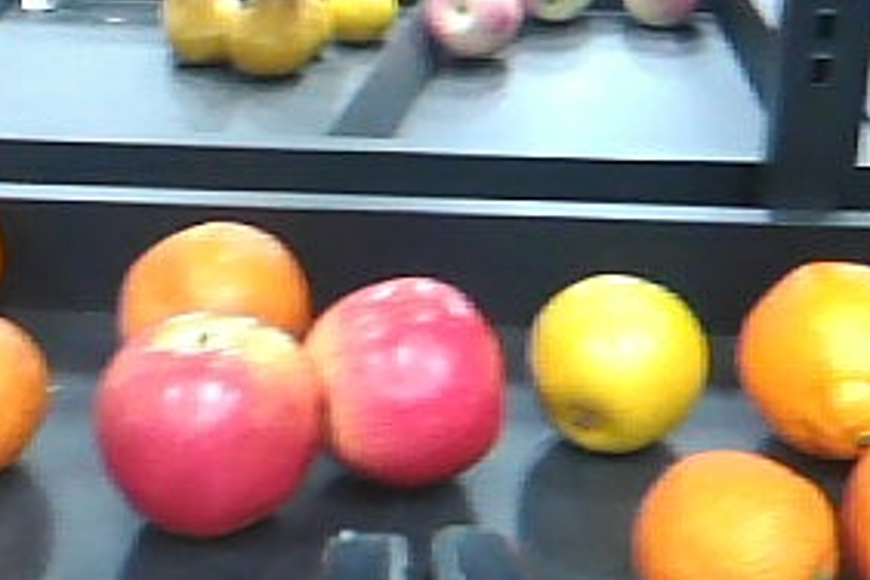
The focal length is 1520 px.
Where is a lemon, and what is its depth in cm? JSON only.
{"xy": [618, 353], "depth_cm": 69.5}
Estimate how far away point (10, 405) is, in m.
0.680
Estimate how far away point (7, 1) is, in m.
1.579
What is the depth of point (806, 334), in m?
0.703
